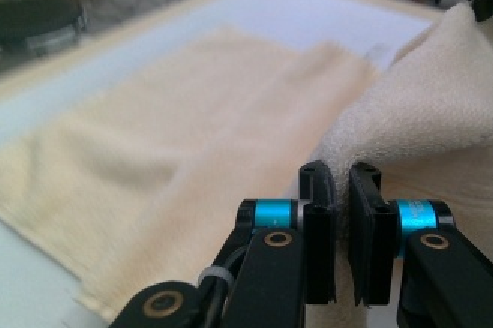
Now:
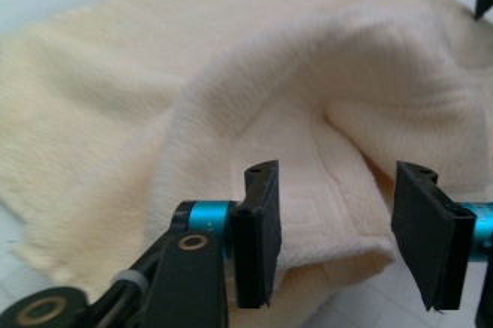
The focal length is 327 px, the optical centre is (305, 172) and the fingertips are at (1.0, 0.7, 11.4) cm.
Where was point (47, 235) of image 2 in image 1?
[95, 286]
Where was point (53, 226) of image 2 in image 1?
[99, 279]
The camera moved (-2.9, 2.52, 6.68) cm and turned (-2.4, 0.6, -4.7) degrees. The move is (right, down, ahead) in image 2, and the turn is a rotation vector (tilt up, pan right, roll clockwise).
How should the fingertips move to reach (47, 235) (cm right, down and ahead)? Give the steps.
Match in image 1: (95, 286)
Lens distortion: small
Without the rotation = (95, 286) rotated by (2.4, -0.6, 4.7) degrees = (85, 254)
Parallax in x = 85 - 47 = 38 px
Pixels from centre = 85 - 305 = -220 px
Depth = (focal length × move right - pixels from centre × move ahead) / parallax = (327 × (-2.9) - (-220) × 6.68) / 38 = (-948.3 - (-1469.6)) / 38 = 521.3 / 38 = 13.7 cm
Right of the camera ≈ -11.0 cm
Down from the camera ≈ 2.7 cm
Offset = (right, down, depth) - fingertips = (-11.0, 2.7, 13.7) - (1.0, 0.7, 11.4) = (-12.0, 2.0, 2.3) cm
Between the fingers? no
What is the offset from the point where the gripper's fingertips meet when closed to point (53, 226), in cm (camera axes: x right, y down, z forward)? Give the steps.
Match in image 1: (99, 279)
Lens distortion: small
Without the rotation = (99, 279) rotated by (2.4, -0.6, 4.7) degrees = (89, 248)
Parallax in x = 89 - 53 = 36 px
Pixels from centre = 89 - 305 = -216 px
Depth = (focal length × move right - pixels from centre × move ahead) / parallax = (327 × (-2.9) - (-216) × 6.68) / 36 = (-948.3 - (-1442.88)) / 36 = 494.58 / 36 = 13.7 cm
Right of the camera = (x - centre x) × depth / focal length = (53 - 305) × 13.7 / 327 = -10.6 cm
Down from the camera = (y - centre y) × depth / focal length = (226 - 172) × 13.7 / 327 = 2.3 cm
Offset = (right, down, depth) - fingertips = (-10.6, 2.3, 13.7) - (1.0, 0.7, 11.4) = (-11.6, 1.6, 2.3) cm
Between the fingers? no
